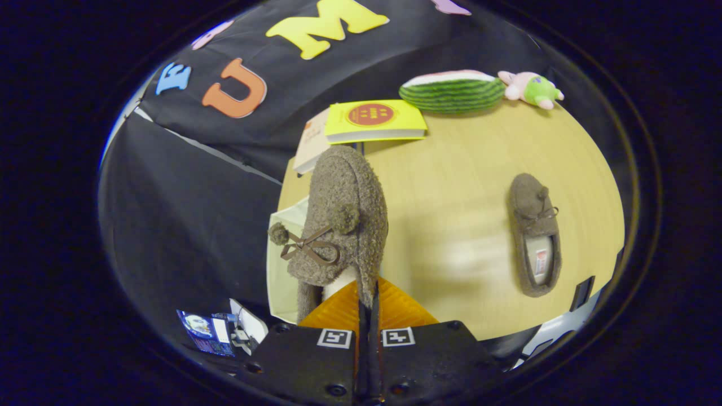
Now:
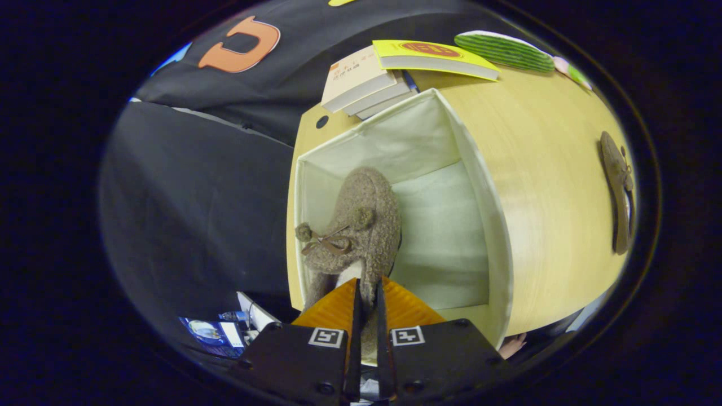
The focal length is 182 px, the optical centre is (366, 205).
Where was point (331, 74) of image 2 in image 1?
[305, 134]
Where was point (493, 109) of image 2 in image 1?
[412, 170]
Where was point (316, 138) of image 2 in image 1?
[295, 188]
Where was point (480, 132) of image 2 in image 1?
[393, 193]
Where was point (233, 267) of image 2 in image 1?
[228, 278]
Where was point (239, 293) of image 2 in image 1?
[231, 299]
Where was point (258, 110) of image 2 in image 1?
[254, 152]
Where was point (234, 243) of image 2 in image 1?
[231, 259]
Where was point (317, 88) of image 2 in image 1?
[300, 139]
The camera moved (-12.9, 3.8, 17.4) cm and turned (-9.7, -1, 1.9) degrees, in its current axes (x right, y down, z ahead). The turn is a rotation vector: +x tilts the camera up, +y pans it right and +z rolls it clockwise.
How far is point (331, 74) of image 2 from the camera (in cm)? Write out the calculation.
In image 1: (305, 134)
Lens distortion: too large to triangulate
Depth ~ 36.5 cm
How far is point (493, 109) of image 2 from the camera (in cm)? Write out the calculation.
In image 1: (412, 170)
Lens distortion: too large to triangulate
Depth ~ 23.1 cm
